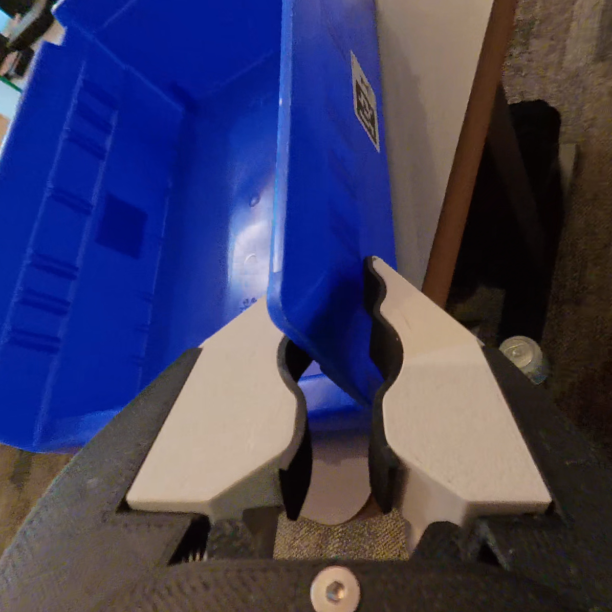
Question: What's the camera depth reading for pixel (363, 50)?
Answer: The camera is 20.4cm from pixel (363, 50).

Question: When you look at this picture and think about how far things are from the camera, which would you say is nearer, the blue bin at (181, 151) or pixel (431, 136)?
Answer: Pixel (431, 136), by the look of it.

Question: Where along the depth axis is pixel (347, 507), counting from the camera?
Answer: Its depth is about 17.1cm.

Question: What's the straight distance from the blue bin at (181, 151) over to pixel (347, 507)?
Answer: Close to 29.7cm.

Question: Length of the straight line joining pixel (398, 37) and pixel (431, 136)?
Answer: Somewhere around 8.3cm.

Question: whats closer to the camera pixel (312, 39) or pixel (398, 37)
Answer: That's pixel (312, 39).

